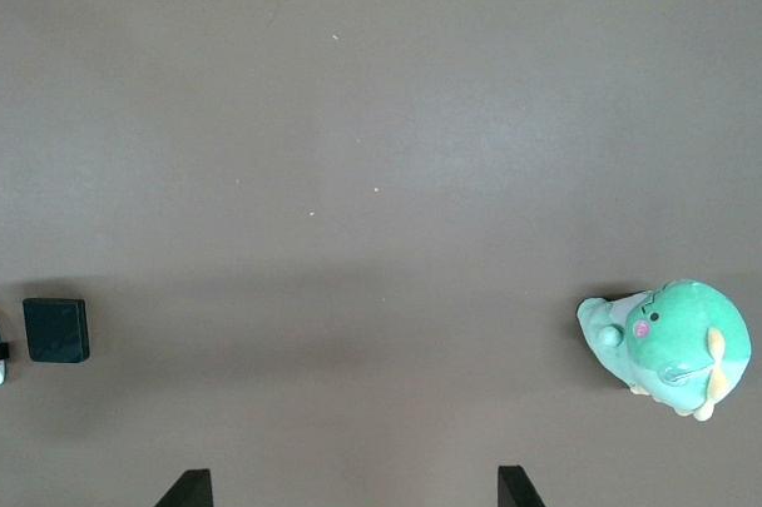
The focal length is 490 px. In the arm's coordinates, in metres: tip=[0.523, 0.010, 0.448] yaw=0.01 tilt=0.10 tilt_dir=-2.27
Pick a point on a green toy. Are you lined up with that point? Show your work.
Green toy: at (667, 344)
Spot straight below the gripper: (398, 278)
Error right in the image ≈ 0.251 m
Error up in the image ≈ -0.040 m
Image right, in the arm's axes = (cos(yaw), sin(yaw)) = (cos(0.01), sin(0.01)) = (1.000, 0.010)
Image up, in the arm's axes = (-sin(yaw), cos(yaw)) = (-0.010, 1.000)
Move = error right × image right + error up × image up = 0.251 × (1.000, 0.010) + (-0.040) × (-0.010, 1.000) = (0.251, -0.037) m
Target = tip + move = (0.523, 0.010) + (0.251, -0.037) = (0.774, -0.027) m
Distance to move = √(0.251² + (-0.037)²) = 0.254 m
Lined up (within 0.02 m)? 0.254 ≥ 0.02, so no
